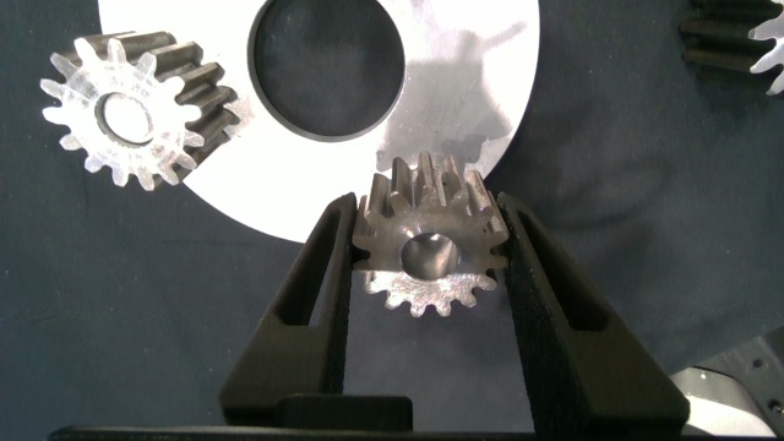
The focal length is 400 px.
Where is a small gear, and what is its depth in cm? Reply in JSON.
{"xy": [142, 98], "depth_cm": 10.7}
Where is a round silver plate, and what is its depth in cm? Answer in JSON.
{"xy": [278, 172], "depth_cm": 14.9}
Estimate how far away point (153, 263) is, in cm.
17.3
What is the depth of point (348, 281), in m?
0.100
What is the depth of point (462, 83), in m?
0.136
